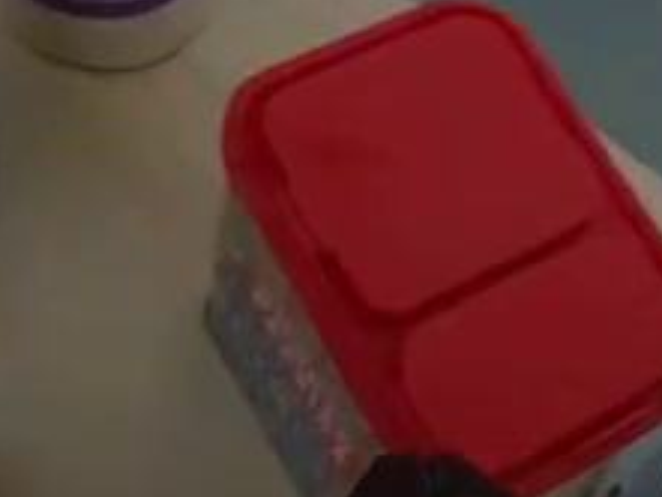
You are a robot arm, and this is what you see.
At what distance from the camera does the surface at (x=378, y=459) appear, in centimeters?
10.0
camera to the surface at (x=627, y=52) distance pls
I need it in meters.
1.377
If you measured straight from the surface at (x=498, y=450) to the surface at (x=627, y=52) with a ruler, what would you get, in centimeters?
135.4
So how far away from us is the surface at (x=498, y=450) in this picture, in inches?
4.5
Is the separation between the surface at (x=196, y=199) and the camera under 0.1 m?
No
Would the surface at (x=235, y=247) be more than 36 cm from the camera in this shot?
No
